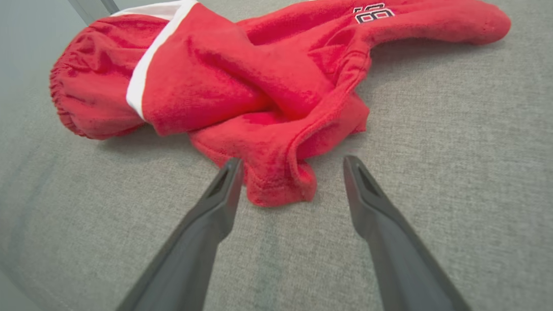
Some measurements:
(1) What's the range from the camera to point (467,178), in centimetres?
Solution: Maybe 11.5cm.
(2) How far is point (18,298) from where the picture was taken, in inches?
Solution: Estimated at 6.7in.
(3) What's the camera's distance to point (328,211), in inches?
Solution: About 5.0in.
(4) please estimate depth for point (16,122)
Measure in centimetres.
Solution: It's 29.7cm away.
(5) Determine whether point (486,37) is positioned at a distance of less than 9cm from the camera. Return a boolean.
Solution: false
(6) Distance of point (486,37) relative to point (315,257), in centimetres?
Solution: approx 17.4cm
